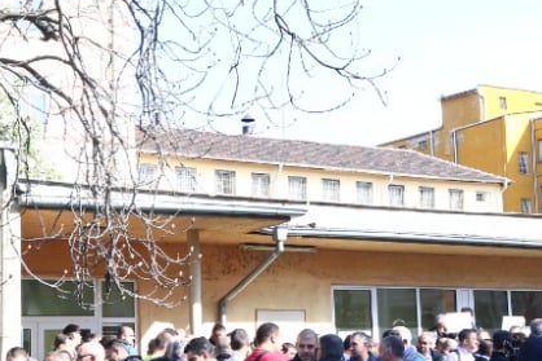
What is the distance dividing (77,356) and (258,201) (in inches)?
304

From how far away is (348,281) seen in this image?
69.5 feet

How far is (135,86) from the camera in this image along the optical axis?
10.8 m

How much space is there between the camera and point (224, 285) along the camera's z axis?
19444mm

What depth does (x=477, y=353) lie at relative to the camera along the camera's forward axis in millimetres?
14031

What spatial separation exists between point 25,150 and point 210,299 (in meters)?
6.81

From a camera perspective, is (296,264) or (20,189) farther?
(296,264)

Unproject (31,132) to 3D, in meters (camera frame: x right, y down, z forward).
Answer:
(-2.53, -0.50, 12.57)

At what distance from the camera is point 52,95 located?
11687 mm

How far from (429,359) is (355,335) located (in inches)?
176

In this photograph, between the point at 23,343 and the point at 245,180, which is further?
the point at 245,180

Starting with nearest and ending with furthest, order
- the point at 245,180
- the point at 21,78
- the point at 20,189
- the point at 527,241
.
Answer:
the point at 21,78
the point at 20,189
the point at 527,241
the point at 245,180

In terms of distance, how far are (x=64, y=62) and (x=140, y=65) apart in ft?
3.53

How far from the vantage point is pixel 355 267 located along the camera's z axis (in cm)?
2130

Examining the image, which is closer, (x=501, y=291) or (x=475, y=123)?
(x=501, y=291)

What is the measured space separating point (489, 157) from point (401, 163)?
1435 cm

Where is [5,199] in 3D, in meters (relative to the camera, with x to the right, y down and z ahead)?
(-3.20, 0.25, 14.33)

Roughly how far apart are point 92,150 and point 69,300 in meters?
8.01

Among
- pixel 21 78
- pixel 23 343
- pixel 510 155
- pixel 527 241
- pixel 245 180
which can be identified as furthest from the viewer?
pixel 510 155

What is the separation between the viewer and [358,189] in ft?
181

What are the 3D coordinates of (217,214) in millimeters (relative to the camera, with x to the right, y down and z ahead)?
(-767, 492, 16683)

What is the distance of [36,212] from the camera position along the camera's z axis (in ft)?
50.2

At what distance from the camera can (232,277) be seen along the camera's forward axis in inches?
768
